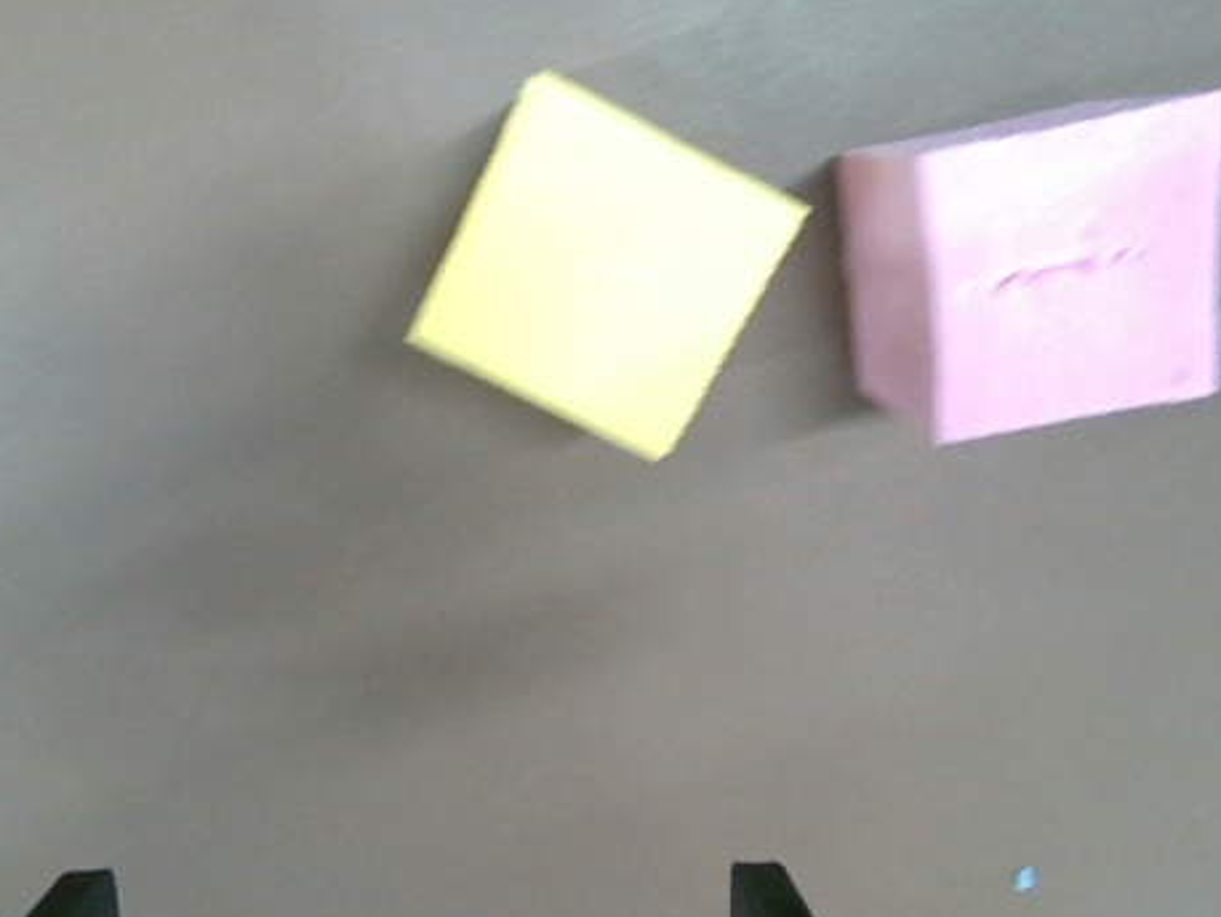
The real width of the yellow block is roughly 2.5 inches.
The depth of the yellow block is 8.4 inches.
